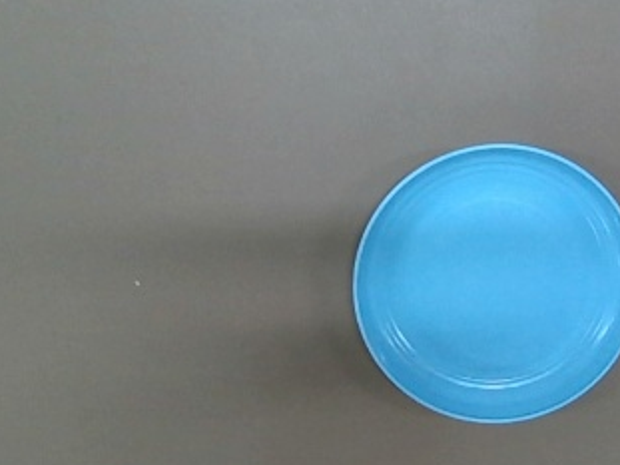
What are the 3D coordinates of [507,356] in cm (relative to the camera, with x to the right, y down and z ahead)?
(14.1, 8.8, 54.0)

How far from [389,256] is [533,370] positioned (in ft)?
0.43

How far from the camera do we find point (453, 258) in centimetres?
53.3

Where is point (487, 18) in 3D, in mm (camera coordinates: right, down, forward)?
(120, -144, 507)

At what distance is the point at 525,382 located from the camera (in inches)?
21.19

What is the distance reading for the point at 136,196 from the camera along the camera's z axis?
555mm

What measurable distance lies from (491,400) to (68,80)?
36.6 cm

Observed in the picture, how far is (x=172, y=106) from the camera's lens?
1.772 feet

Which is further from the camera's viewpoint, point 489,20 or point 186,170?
point 186,170

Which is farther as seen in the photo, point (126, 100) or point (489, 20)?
point (126, 100)

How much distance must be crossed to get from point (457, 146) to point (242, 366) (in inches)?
8.67

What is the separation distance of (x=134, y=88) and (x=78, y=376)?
21.1cm

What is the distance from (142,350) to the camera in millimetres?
575

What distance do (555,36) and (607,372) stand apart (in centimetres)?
23.4

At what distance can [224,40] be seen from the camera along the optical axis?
52.8cm

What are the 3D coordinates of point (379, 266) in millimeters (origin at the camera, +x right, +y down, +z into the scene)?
(49, 23, 532)

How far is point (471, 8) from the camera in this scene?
507 millimetres

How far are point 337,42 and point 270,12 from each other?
4.9 centimetres

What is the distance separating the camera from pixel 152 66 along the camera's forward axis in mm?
537

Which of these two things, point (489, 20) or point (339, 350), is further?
point (339, 350)

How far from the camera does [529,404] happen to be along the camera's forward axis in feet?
1.75
